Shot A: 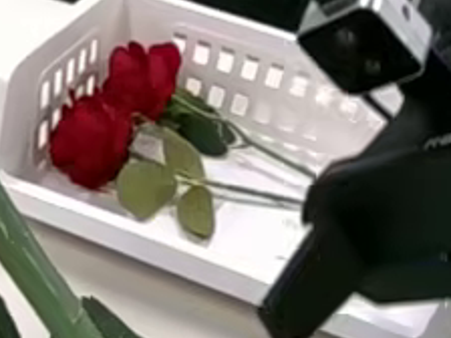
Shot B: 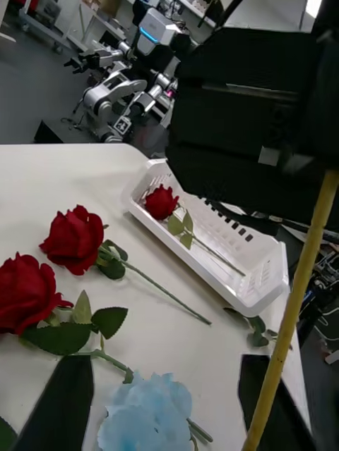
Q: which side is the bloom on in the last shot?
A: Left
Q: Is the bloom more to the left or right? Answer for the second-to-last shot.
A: Left
